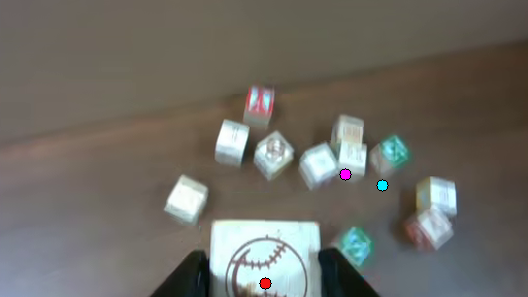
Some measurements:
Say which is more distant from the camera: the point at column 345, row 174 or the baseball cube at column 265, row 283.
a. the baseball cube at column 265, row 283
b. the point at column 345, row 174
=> b
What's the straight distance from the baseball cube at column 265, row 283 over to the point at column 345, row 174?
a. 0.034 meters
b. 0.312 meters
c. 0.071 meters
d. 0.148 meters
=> b
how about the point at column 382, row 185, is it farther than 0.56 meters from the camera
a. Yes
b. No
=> b
